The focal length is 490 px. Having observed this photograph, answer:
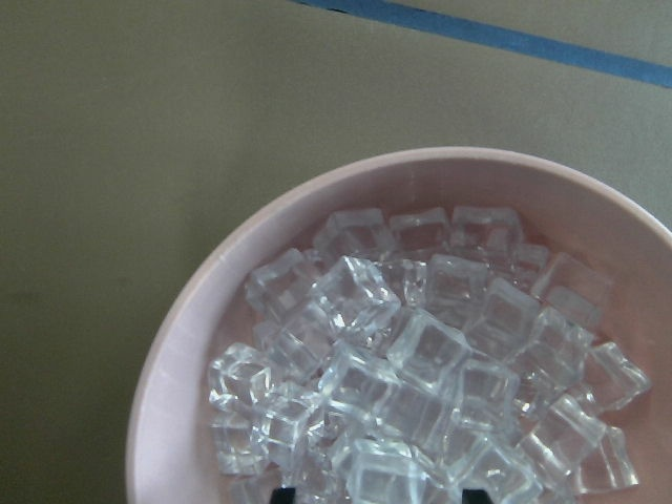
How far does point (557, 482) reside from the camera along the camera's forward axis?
200 millimetres

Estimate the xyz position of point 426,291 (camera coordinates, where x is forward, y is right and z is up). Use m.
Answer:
(0.195, 0.036, -0.016)

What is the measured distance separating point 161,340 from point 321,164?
12.7 cm

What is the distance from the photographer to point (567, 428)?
0.647 feet

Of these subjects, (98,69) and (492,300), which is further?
(98,69)

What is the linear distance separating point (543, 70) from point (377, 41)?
3.32 inches

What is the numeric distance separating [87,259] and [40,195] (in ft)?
0.125

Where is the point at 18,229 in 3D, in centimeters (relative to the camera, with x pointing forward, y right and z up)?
(23.6, -15.6, 1.0)

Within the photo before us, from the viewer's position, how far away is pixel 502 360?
0.193m

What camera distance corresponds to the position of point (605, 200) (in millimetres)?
151

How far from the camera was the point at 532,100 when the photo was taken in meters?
0.243

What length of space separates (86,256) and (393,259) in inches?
5.99

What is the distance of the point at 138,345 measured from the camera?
24.2 cm

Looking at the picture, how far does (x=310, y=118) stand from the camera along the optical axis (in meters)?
0.239

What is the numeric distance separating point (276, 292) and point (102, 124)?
0.415 ft

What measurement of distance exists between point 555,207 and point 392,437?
106 millimetres

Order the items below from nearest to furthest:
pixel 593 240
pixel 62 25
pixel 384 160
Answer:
pixel 384 160 < pixel 593 240 < pixel 62 25

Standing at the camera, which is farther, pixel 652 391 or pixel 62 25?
pixel 62 25

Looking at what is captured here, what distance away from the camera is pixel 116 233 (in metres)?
0.239

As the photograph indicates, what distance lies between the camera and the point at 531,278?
19.5 centimetres

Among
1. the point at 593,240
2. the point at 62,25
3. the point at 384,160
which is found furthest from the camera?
the point at 62,25

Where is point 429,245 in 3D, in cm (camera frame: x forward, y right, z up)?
(19.8, 3.8, 0.2)

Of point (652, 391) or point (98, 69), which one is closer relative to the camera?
point (652, 391)
